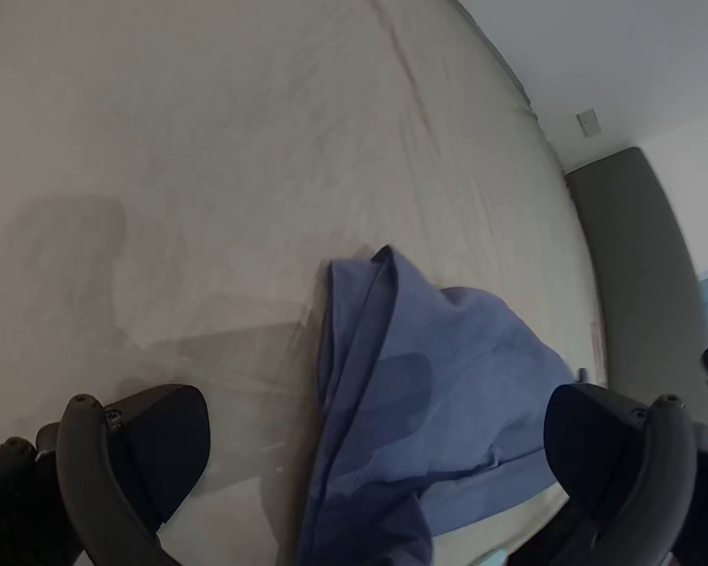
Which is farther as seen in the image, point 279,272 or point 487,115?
point 487,115

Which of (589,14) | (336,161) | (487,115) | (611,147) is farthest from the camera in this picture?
(611,147)

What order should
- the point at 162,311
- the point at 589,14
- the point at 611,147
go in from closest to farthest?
the point at 162,311 → the point at 589,14 → the point at 611,147

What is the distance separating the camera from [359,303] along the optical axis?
0.14 m

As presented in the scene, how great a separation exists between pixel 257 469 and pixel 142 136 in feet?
0.44

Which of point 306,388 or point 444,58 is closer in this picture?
point 306,388

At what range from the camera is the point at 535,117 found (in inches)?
42.59

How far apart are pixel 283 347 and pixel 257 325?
0.01 meters

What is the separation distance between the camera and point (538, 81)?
99.1 centimetres

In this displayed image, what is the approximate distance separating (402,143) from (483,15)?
1.22m

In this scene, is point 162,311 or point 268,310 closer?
point 162,311

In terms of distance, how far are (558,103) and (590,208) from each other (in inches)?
21.92

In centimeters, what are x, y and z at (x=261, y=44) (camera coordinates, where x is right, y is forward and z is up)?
(-5.7, 13.3, 13.5)

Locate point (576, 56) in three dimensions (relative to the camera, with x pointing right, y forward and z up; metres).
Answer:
(0.960, 0.812, 0.955)

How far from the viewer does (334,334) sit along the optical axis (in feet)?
0.43

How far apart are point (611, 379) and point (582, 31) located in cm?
144.9

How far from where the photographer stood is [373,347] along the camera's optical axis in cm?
13.4

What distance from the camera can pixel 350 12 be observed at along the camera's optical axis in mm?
204

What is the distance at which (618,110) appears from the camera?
0.94 meters

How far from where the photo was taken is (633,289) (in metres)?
0.92

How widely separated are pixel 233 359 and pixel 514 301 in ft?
0.98

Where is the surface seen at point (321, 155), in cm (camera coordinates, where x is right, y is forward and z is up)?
(-1.8, 15.2, 6.7)

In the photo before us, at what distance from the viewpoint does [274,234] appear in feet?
0.41
